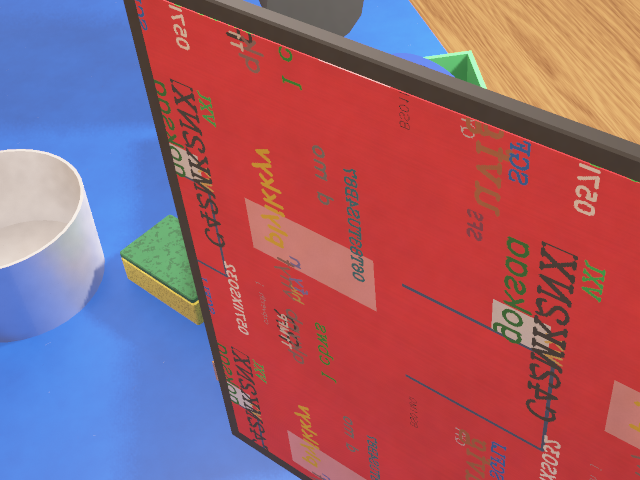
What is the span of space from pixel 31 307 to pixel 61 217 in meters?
0.151

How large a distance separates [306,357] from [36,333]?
0.458 meters

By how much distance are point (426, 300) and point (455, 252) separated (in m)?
0.041

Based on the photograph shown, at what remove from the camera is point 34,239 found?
1024 mm

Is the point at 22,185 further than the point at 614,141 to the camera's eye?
Yes

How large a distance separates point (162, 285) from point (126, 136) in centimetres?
27.8

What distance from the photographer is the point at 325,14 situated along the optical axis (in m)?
1.040

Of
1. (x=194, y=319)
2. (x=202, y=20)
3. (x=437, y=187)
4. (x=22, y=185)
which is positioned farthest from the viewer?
(x=22, y=185)

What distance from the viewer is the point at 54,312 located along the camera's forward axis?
36.52 inches

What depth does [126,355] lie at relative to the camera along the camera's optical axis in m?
0.908

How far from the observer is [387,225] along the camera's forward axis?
1.413ft

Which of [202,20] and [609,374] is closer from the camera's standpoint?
[609,374]

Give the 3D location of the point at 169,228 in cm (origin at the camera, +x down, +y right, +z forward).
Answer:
(-1.1, -14.6, 96.9)

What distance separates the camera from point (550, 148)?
344 mm

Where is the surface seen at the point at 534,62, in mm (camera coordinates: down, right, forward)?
(-491, 594, 2772)

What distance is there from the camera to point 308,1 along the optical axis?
1.025 meters

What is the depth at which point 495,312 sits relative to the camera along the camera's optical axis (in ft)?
1.375

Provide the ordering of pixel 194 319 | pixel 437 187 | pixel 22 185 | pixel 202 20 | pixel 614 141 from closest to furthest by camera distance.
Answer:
1. pixel 614 141
2. pixel 437 187
3. pixel 202 20
4. pixel 194 319
5. pixel 22 185

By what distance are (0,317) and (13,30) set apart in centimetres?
55.8

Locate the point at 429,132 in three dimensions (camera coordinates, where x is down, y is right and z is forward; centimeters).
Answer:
(-4.1, 4.1, 37.8)

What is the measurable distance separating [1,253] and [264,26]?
68.6cm

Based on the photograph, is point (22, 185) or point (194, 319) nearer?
point (194, 319)

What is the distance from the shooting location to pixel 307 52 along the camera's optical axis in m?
0.396
